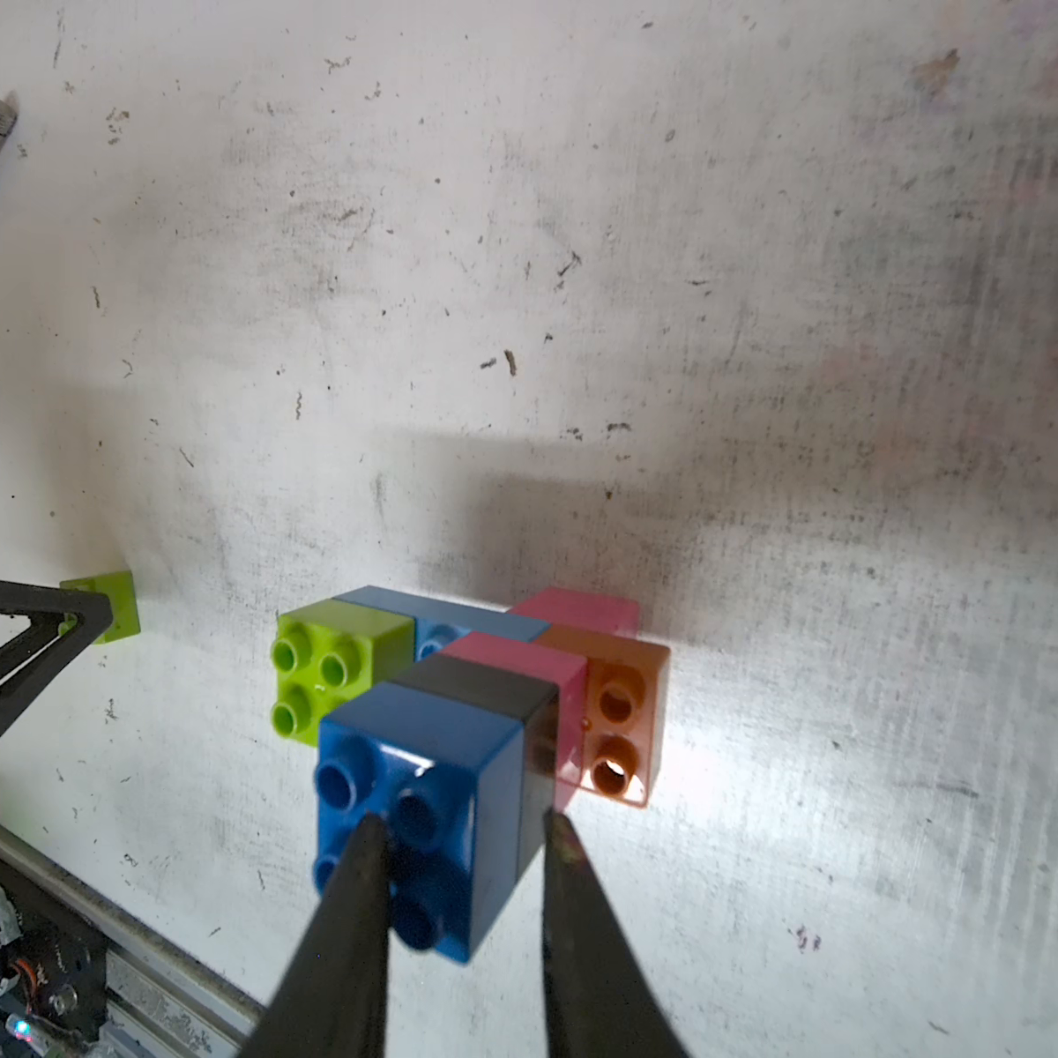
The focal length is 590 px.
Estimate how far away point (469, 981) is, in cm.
22.9
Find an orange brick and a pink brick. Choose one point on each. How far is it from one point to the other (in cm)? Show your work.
Orange brick: at (627, 663), depth ≈ 14.4 cm
Pink brick: at (609, 614), depth ≈ 18.1 cm
Difference across the image ≈ 0.7 cm
Depth difference = 18.1 - 14.4 = 3.7 cm
Distance = √(difference across the image² + depth difference²) = √(0.7² + 3.7²) = 3.8 cm
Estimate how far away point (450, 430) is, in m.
0.217
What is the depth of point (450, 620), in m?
0.172
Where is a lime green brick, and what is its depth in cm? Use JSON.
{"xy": [339, 648], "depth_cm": 16.2}
